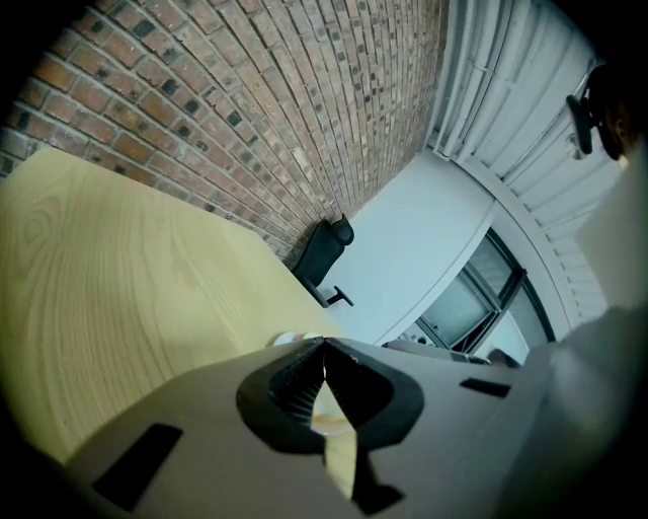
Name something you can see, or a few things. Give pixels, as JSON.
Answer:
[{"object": "plate", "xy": [286, 340]}]

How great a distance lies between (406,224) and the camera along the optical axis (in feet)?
4.724

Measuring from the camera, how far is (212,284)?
0.192 metres

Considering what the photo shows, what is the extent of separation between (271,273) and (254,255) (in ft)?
0.216

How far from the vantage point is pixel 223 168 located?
0.431 metres

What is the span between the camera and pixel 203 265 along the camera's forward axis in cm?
20.5

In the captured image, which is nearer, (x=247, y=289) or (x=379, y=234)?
(x=247, y=289)

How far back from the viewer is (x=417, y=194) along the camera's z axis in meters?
1.458

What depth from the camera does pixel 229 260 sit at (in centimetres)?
27.6

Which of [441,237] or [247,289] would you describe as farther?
[441,237]

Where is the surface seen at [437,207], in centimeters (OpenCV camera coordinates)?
(122.3, -57.0, 137.7)

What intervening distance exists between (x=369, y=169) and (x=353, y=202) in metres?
0.324

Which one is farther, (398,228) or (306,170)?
(398,228)

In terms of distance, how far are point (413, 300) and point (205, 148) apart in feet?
5.646

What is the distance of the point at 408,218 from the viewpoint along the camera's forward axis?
1444 mm

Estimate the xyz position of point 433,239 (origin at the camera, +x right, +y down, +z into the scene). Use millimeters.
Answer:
(1104, -206, 1342)

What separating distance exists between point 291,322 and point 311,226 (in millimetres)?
949

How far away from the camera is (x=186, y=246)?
7.80 inches
